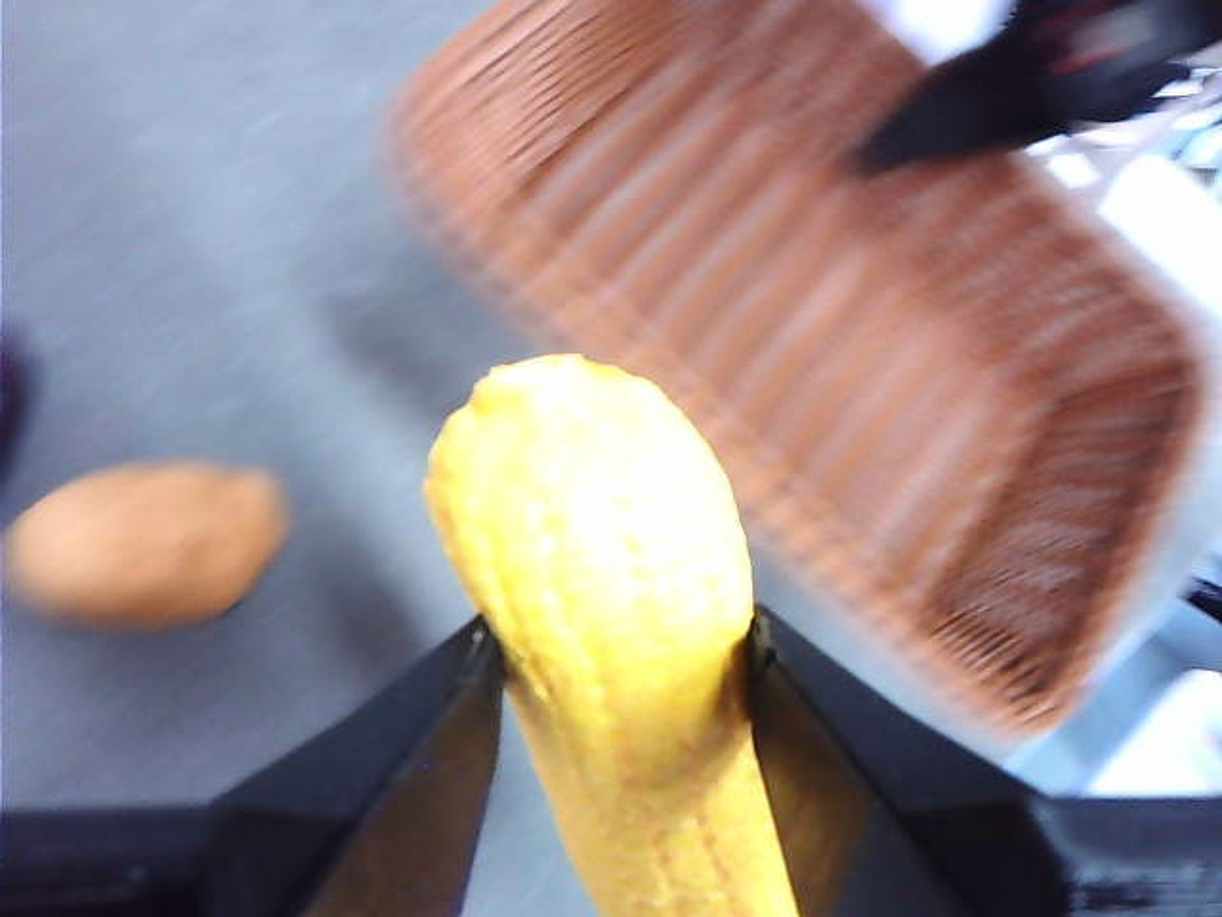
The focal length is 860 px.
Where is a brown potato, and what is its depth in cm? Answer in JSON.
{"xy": [142, 543], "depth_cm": 31.2}
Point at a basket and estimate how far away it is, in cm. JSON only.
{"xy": [940, 386], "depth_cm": 43.4}
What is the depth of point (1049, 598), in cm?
35.3
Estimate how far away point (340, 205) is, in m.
0.525
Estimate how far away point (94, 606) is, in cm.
31.3
